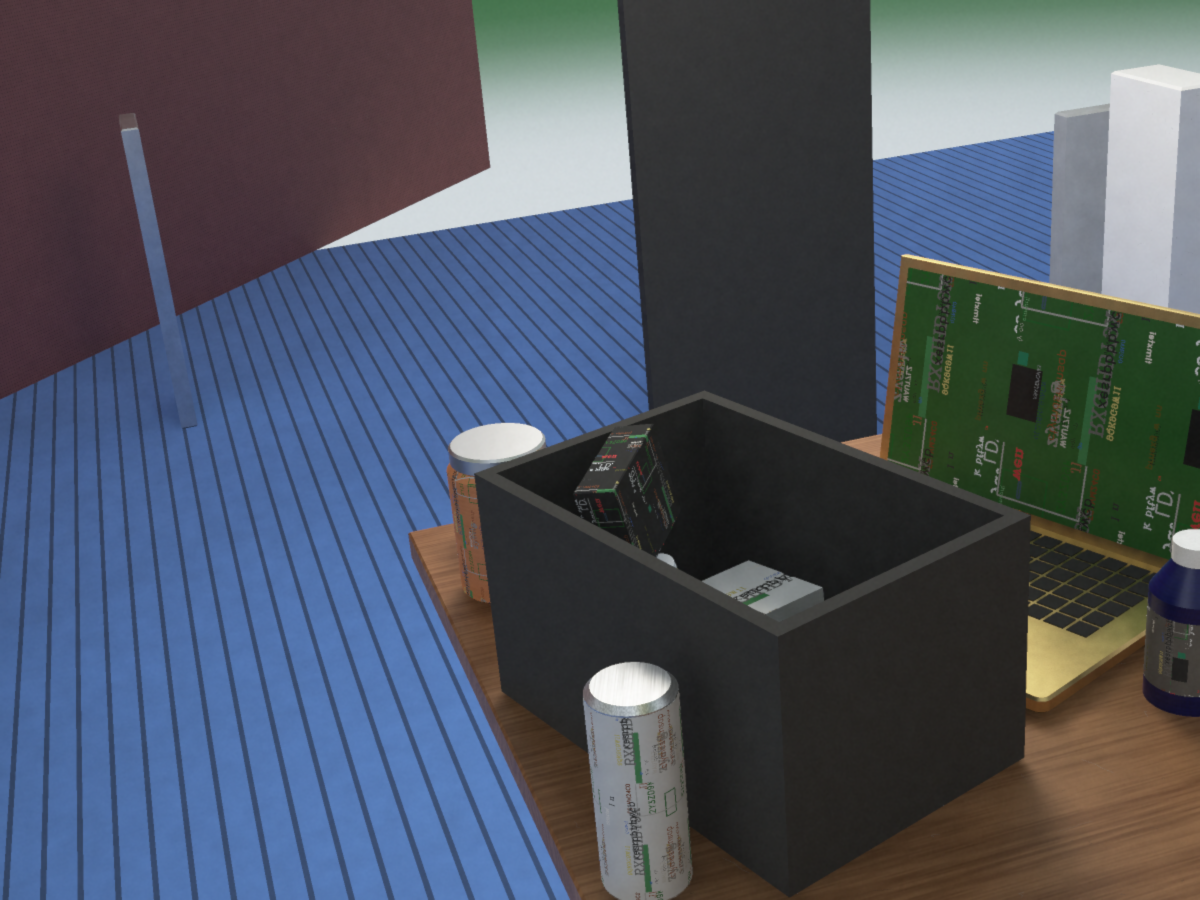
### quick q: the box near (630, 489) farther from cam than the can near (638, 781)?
yes

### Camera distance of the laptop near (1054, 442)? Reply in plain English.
Looking through the camera, the laptop near (1054, 442) is about 48.6 inches away.

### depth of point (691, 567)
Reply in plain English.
As far as I can tell, point (691, 567) is 46.7 inches from the camera.

